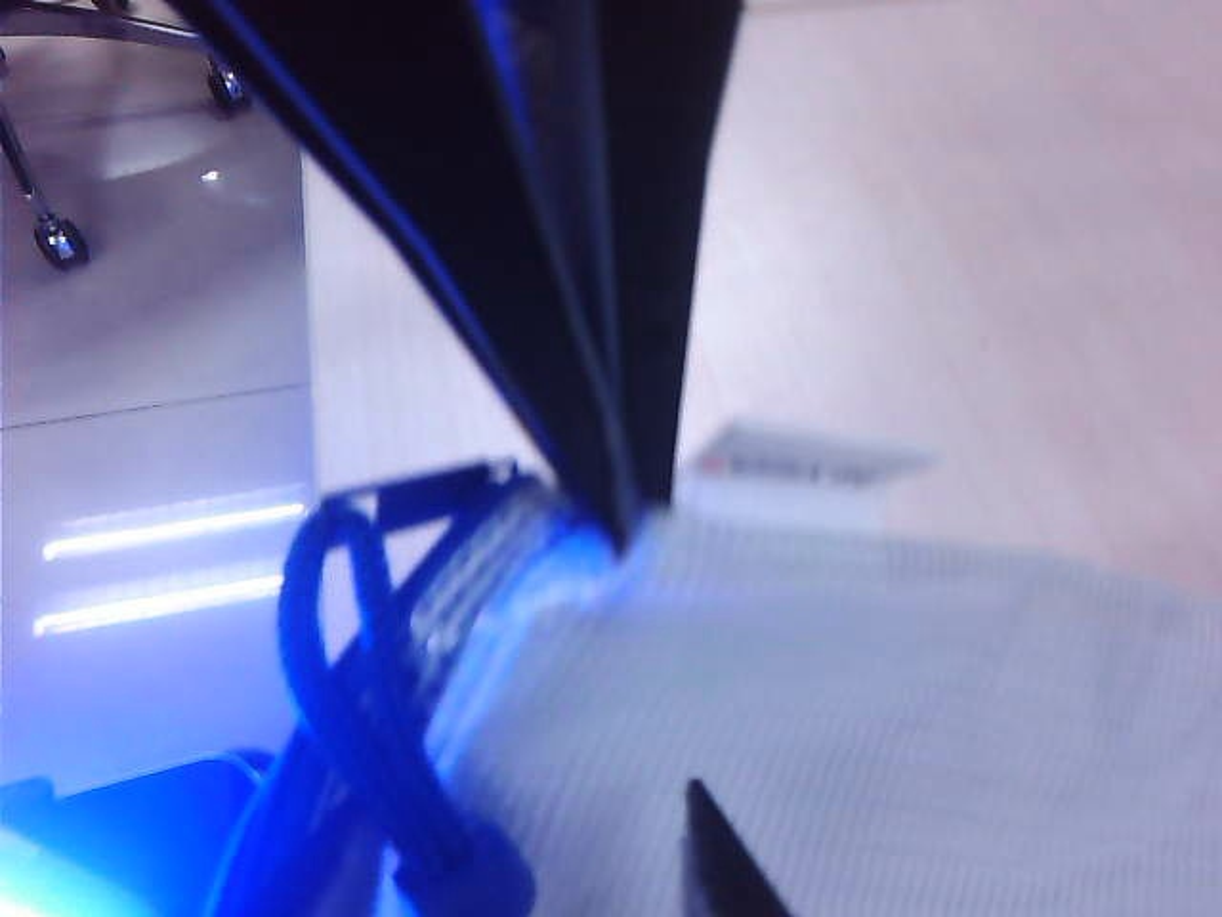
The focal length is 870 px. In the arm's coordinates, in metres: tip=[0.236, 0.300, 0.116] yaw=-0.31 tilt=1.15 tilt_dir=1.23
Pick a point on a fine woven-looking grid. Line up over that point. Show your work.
Fine woven-looking grid: pixel (930, 730)
Spot straight below the gripper: (551, 902)
Offset right in the image ≈ 0.081 m
Offset up in the image ≈ 0.035 m
Image right, in the arm's axes = (cos(yaw), sin(yaw)) = (cos(-0.31), sin(-0.31)) = (0.952, -0.305)
Image up, in the arm's axes = (-sin(yaw), cos(yaw)) = (0.305, 0.952)
Move = offset right · image right + offset up · image up = 0.081 · (0.952, -0.305) + 0.035 · (0.305, 0.952) = (0.088, 0.009) m
Goal = tip + move = (0.236, 0.300) + (0.088, 0.009) = (0.324, 0.309) m
Distance to move = √(0.088² + 0.009²) = 0.088 m
Lined up before the move (within 0.02 m)? 0.088 ≥ 0.02, so no
